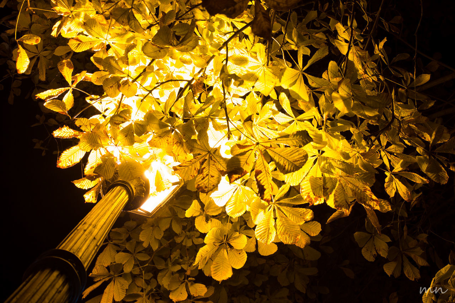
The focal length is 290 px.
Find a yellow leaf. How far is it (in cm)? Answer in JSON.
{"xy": [264, 178], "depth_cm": 84.8}
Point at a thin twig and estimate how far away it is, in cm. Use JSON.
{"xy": [208, 62], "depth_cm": 100.9}
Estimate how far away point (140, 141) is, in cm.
111.6
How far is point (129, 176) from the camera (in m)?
1.00
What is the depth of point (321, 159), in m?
0.97
